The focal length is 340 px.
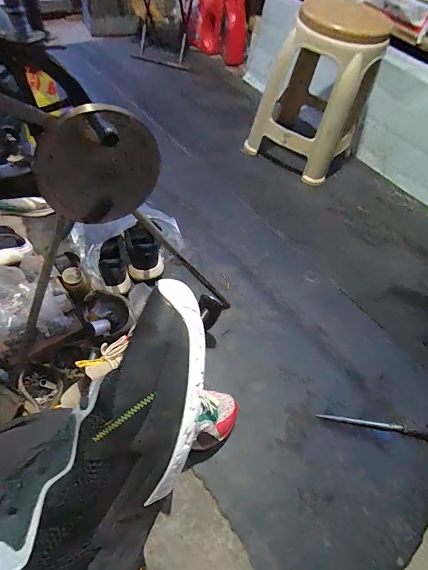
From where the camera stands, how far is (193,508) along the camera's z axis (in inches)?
24.62

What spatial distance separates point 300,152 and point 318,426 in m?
0.813

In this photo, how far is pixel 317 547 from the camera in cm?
60.9

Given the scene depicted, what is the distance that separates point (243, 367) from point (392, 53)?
3.396ft

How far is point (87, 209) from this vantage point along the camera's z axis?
1.633 feet

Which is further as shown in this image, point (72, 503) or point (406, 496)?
point (406, 496)

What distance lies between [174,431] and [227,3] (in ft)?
5.488

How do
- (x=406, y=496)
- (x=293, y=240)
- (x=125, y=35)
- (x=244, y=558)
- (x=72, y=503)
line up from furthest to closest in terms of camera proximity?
(x=125, y=35) > (x=293, y=240) > (x=406, y=496) > (x=244, y=558) > (x=72, y=503)

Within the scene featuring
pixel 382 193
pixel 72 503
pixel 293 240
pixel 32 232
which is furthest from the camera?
pixel 382 193

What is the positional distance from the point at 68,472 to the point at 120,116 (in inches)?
15.37

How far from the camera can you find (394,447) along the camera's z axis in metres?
0.729

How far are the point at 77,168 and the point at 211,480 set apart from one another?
1.968 feet

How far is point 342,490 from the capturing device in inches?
25.71

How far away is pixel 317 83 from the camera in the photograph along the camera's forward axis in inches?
46.58

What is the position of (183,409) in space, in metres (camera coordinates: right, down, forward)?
(-0.018, 0.074, 0.198)

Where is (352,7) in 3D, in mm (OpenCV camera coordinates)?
(419, -836, 1095)

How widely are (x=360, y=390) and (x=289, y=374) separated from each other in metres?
0.163

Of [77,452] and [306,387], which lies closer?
[77,452]

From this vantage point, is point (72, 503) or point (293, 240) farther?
point (293, 240)

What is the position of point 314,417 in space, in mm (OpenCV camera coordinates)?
(219, 292, 739)

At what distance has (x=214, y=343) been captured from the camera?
2.676 ft

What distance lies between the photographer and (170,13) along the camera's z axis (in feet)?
5.046

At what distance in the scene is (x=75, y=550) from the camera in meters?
0.199
